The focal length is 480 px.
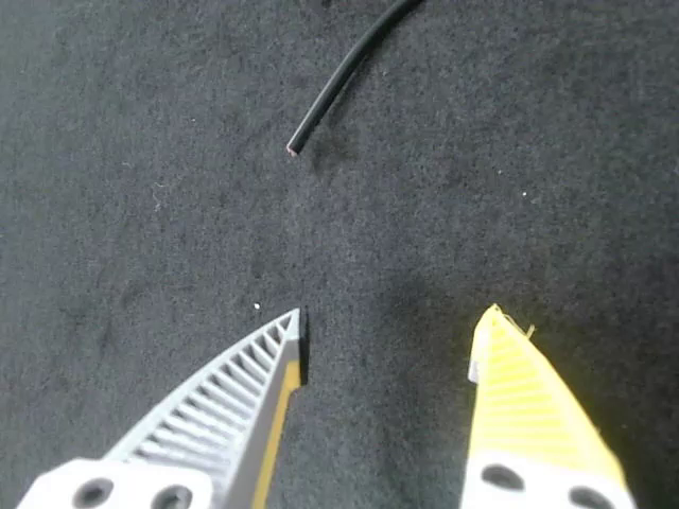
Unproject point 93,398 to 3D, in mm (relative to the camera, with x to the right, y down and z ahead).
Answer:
(-93, 60, 193)

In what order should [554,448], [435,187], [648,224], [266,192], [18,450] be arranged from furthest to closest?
[18,450]
[266,192]
[435,187]
[648,224]
[554,448]

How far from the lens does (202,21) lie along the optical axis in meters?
0.198

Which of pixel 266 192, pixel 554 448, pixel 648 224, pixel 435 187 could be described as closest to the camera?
pixel 554 448

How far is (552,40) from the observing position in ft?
0.458

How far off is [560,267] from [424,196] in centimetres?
4.3

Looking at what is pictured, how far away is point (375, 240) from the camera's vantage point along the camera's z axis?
15.3 centimetres

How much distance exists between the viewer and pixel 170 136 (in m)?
0.197

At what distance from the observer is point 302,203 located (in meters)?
0.166

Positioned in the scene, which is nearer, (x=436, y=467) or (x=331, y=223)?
(x=436, y=467)

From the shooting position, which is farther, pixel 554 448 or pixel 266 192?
pixel 266 192

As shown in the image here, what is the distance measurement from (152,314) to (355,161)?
98 millimetres

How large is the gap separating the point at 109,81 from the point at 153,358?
0.125m

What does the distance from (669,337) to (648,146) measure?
0.049 metres

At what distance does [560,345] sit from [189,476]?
99 mm

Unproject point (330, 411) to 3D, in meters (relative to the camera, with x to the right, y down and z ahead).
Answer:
(0.001, 0.051, 0.151)

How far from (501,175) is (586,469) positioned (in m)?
0.087

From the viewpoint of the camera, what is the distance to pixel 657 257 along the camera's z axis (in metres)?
0.121

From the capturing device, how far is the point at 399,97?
157mm

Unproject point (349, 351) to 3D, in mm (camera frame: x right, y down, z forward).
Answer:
(7, 32, 151)

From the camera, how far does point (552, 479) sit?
0.071 meters

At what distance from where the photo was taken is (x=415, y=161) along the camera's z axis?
151 millimetres

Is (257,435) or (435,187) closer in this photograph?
(257,435)
